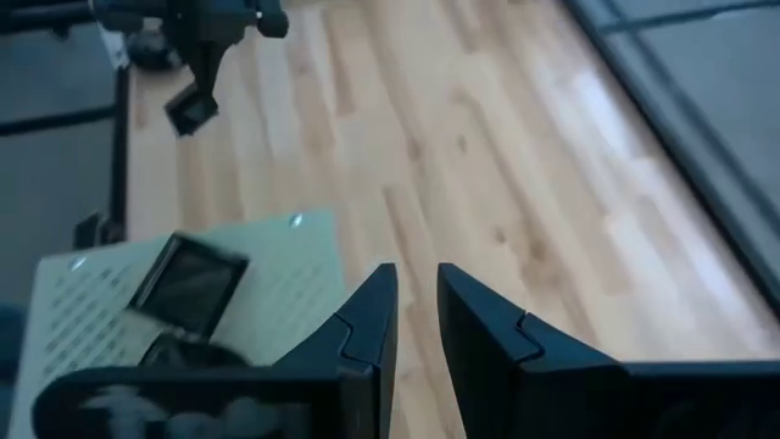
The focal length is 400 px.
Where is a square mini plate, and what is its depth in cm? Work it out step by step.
Pixel: (183, 296)
Edges: (168, 323), (207, 245)
Apparent size = √((207 - 168)² + (323 - 245)²) = 87 px
Real size ≈ 6.1 cm
Depth = focal length · real size / apparent size = 400 · 6.1 / 87 = 28.0 cm
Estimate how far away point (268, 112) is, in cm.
56.9
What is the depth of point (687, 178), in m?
0.539
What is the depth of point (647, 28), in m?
1.951
